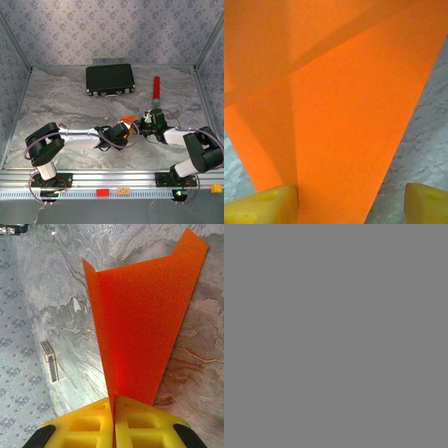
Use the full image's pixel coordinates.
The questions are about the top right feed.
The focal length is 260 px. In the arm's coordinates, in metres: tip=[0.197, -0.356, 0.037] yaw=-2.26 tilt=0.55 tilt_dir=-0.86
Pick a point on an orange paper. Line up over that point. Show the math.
Orange paper: at (330, 76)
Going straight down, the gripper lands at: (350, 198)
Gap right in the image: about -0.007 m
Gap up in the image: about 0.043 m
Image right, in the arm's axes = (cos(yaw), sin(yaw)) = (cos(-2.26), sin(-2.26)) = (-0.636, -0.772)
Image up, in the arm's axes = (-sin(yaw), cos(yaw)) = (0.772, -0.636)
Move = gap right * image right + gap up * image up = -0.007 * (-0.636, -0.772) + 0.043 * (0.772, -0.636) = (0.038, -0.022) m
Goal = tip + move = (0.197, -0.356) + (0.038, -0.022) = (0.235, -0.378) m
Distance to move = sqrt(0.038^2 + (-0.022)^2) = 0.044 m
Lined up before moving (within 0.02 m)? 0.044 >= 0.02, so no
